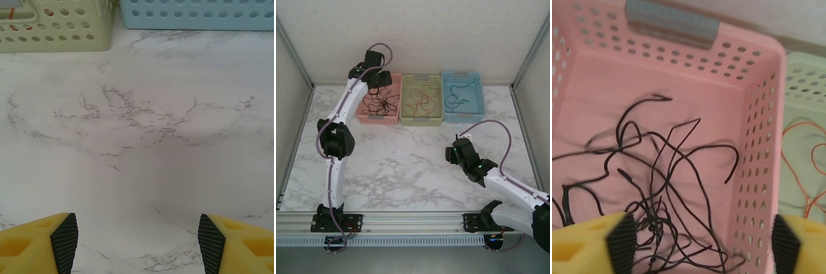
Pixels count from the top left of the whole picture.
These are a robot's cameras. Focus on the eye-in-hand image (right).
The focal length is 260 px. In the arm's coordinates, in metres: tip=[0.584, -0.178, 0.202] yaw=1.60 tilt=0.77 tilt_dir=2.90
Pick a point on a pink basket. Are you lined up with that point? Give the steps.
Pink basket: at (671, 22)
Spot straight below the gripper: (662, 213)
Gap right in the image: about -0.006 m, after correcting for the viewing angle (in raw pixels, the point is right of the landing spot)
Gap up in the image: about 0.162 m
Image right, in the arm's axes = (cos(yaw), sin(yaw)) = (cos(1.60), sin(1.60)) = (-0.029, 1.000)
Image up, in the arm's axes = (-sin(yaw), cos(yaw)) = (-1.000, -0.029)
Move = gap right * image right + gap up * image up = -0.006 * (-0.029, 1.000) + 0.162 * (-1.000, -0.029) = (-0.162, -0.011) m
New position = tip + move = (0.584, -0.178) + (-0.162, -0.011) = (0.422, -0.189) m
Length of the move = sqrt((-0.162)^2 + (-0.011)^2) = 0.162 m
Lined up (within 0.02 m)? 0.162 >= 0.02, so no
